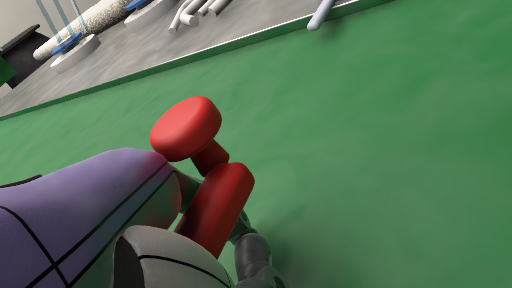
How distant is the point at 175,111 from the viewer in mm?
152

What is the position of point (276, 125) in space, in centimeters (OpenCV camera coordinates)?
(1.5, -1.3, 29.2)

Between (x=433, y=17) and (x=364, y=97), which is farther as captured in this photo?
(x=433, y=17)

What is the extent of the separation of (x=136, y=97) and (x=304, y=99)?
29.9 cm

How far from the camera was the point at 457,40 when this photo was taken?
25.4 cm

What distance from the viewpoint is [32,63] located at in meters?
1.82

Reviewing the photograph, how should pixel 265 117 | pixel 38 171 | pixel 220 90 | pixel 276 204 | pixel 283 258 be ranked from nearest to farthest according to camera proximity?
pixel 283 258 < pixel 276 204 < pixel 265 117 < pixel 220 90 < pixel 38 171

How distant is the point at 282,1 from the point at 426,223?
355 mm

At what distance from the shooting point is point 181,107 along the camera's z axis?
0.15m

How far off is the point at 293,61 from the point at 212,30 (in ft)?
0.68

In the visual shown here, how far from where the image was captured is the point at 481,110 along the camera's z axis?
201mm

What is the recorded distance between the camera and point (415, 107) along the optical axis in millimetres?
228

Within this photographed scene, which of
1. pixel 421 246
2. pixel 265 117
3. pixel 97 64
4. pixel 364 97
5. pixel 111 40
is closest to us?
pixel 421 246

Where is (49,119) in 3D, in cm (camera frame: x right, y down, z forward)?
(-36.0, -4.3, 69.8)

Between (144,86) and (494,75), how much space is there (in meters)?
0.43

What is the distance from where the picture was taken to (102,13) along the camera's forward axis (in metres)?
1.05

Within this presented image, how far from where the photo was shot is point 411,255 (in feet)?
0.54

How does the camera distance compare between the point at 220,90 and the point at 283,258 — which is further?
the point at 220,90

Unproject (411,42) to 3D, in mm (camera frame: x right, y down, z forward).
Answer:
(109, -71, 280)

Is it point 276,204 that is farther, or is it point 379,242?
point 276,204

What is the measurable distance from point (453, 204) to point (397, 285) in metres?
0.04

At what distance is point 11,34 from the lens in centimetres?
234.8

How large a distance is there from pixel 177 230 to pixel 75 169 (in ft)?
0.15
